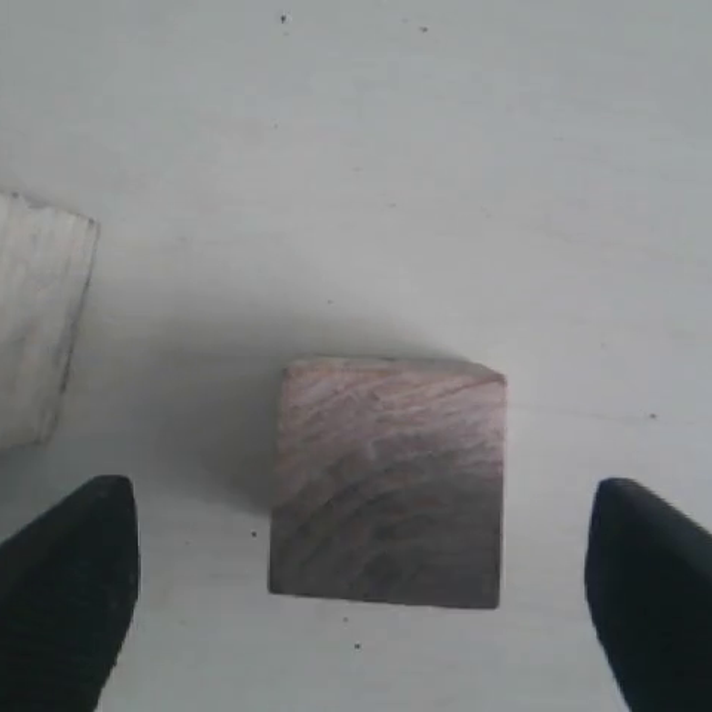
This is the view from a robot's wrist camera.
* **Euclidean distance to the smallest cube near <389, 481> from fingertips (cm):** 1.0
